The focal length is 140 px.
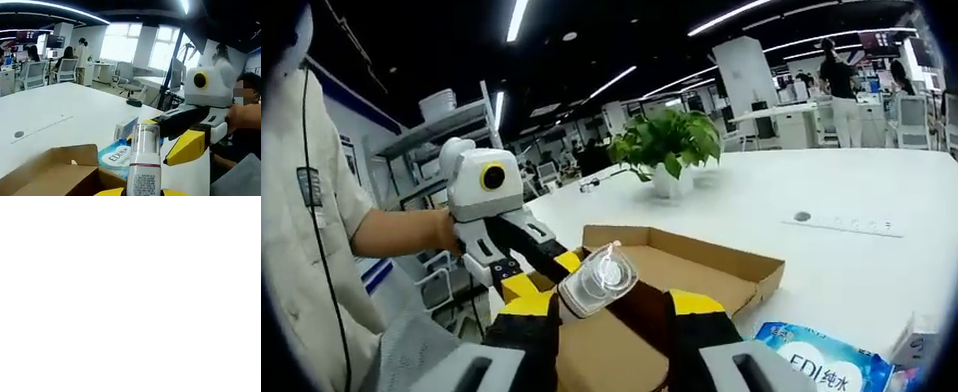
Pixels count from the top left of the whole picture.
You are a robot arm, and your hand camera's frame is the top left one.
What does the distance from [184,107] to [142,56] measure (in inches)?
184.69

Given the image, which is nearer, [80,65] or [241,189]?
[241,189]

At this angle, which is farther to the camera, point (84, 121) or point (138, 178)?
point (84, 121)

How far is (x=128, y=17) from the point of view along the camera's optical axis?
453.6 centimetres

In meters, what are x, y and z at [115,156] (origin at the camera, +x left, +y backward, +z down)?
(0.038, -0.301, 0.134)

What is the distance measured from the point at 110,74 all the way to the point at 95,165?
449.6 cm

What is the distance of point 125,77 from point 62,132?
289.9 cm

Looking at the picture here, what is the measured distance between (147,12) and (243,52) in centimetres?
320.5

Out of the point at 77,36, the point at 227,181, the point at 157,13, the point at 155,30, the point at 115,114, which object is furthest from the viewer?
the point at 77,36

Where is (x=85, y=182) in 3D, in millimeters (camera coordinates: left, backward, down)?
(72, -173, 123)

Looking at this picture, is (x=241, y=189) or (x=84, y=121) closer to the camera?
(x=241, y=189)

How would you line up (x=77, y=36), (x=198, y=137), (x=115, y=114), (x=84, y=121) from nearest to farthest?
(x=198, y=137), (x=84, y=121), (x=115, y=114), (x=77, y=36)

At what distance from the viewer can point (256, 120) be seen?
21.2cm

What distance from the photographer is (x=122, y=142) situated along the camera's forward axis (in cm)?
38.3

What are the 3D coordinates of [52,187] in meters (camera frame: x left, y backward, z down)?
(0.131, -0.159, 0.132)

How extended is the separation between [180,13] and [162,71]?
2.026 meters

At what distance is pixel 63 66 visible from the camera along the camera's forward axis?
8.738 feet

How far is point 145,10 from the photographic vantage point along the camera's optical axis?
3.830 metres

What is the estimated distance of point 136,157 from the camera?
106mm

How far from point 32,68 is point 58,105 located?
205.2cm

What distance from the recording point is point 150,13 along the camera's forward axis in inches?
150.41

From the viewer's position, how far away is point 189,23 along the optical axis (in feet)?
2.433

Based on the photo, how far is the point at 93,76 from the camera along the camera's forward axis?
15.057 feet
